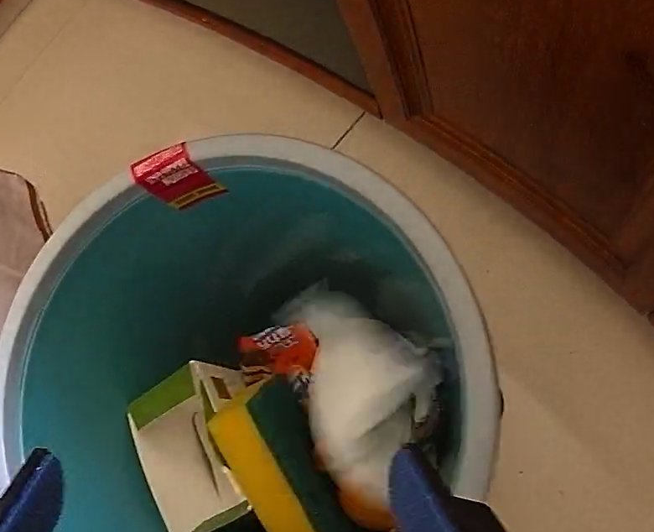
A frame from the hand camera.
From this vantage point, how far off is the spot at column 581, row 214? Answer in a sentence.
From where the picture was taken, the spot at column 581, row 214 is about 43.7 cm away.

Need to know if the red wrapper at column 276, row 346 is further from the camera than the yellow-green sponge at column 276, row 479. (Y/N)
Y

Give me the depth of the small carton at column 178, row 451. Answer in a sentence.
The small carton at column 178, row 451 is at a depth of 27.6 cm.

Depth check: is the spot at column 303, row 86 in front of the spot at column 98, row 209 from the camera's point of view? (Y/N)
N

What distance separates the red wrapper at column 276, row 346 from the yellow-green sponge at column 276, row 479? Answer in a sentence.
The distance from the red wrapper at column 276, row 346 to the yellow-green sponge at column 276, row 479 is 8.4 cm.

distance camera the spot at column 257, row 209
Answer in a sentence.
From the lens, the spot at column 257, row 209 is about 25.0 cm away.

Say the depth of the spot at column 77, row 343. Answer in a sentence.
From the lens, the spot at column 77, row 343 is about 25.7 cm away.

In terms of depth, which comes first from the camera: the spot at column 345, row 200 or the spot at column 258, row 84? Answer in a sentence.
Weighing the spot at column 345, row 200 against the spot at column 258, row 84 for camera distance, the nearer is the spot at column 345, row 200.

